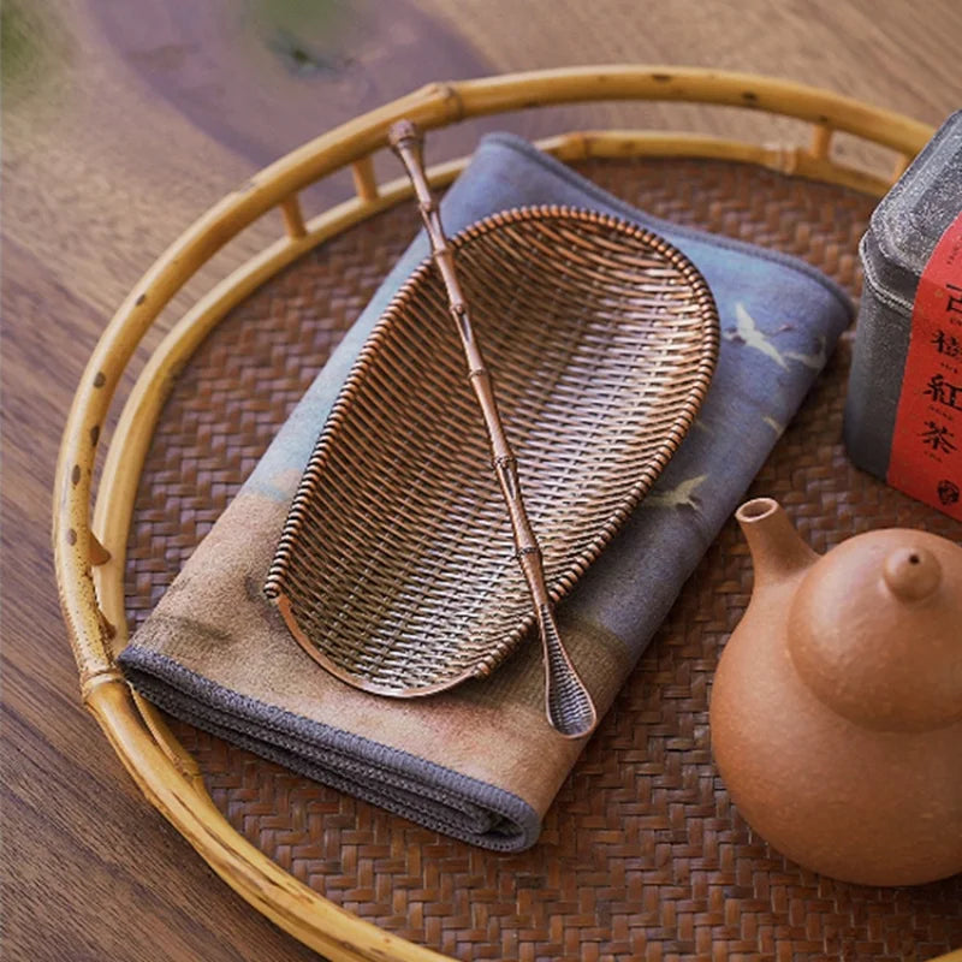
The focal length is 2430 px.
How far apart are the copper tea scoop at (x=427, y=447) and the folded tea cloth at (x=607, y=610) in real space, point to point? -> 2.5 in or so.
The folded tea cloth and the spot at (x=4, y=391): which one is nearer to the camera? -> The closer one is the folded tea cloth.
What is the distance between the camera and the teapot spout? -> It's roughly 20.0 in from the lens.
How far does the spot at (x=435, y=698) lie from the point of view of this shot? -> Roughly 21.1 in from the viewpoint.
